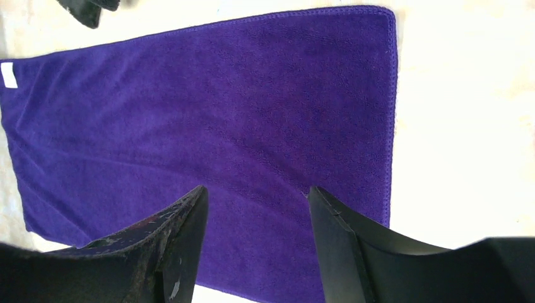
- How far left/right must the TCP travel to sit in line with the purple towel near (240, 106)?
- 2.2 centimeters to the left
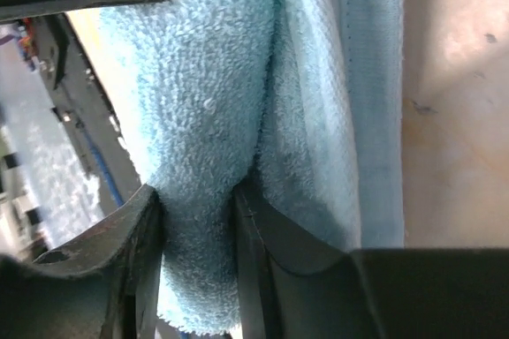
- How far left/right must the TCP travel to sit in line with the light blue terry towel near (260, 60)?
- 1.7 centimeters to the right
